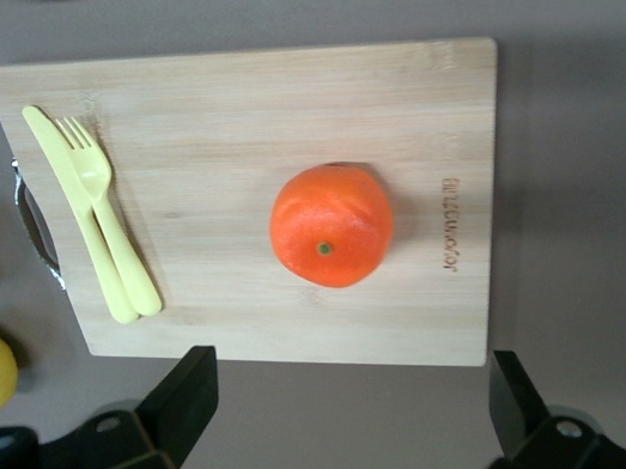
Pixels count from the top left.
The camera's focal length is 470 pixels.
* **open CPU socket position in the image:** Not in view.
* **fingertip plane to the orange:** 10 cm.
